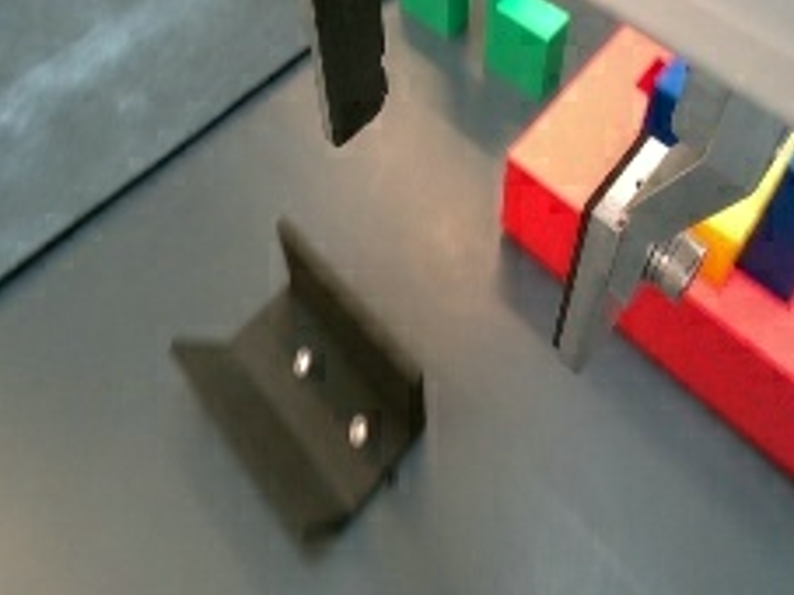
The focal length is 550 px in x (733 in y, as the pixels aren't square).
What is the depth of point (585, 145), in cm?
34.3
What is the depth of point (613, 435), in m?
0.316
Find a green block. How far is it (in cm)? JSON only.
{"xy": [526, 33], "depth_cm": 41.9}
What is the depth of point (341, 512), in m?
0.288
